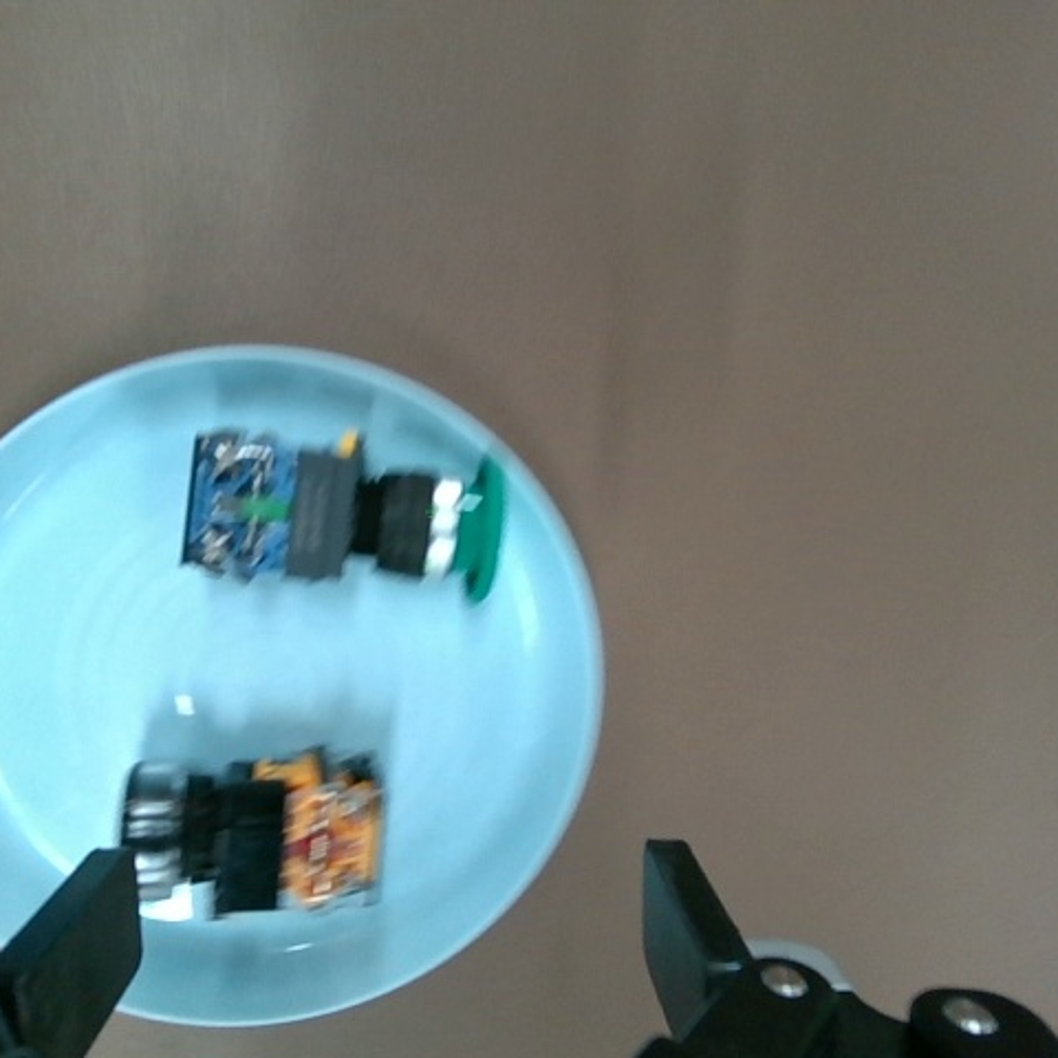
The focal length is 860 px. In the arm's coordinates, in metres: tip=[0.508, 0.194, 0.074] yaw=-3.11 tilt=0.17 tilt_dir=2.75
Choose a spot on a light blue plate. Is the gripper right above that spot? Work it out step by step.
Light blue plate: at (54, 651)
Going straight down, the gripper lands at: (370, 709)
Offset right in the picture ≈ -0.084 m
Offset up in the picture ≈ 0.023 m
Picture right, in the arm's axes = (cos(yaw), sin(yaw)) = (cos(-3.11), sin(-3.11)) = (-1.000, -0.032)
Picture up, in the arm's axes = (-sin(yaw), cos(yaw)) = (0.032, -1.000)
Move = offset right × picture right + offset up × picture up = -0.084 × (-1.000, -0.032) + 0.023 × (0.032, -1.000) = (0.085, -0.020) m
Target = tip + move = (0.508, 0.194) + (0.085, -0.020) = (0.593, 0.174) m
Distance to move = √(0.085² + (-0.020)²) = 0.087 m
Lined up (within 0.02 m)? 0.087 ≥ 0.02, so no
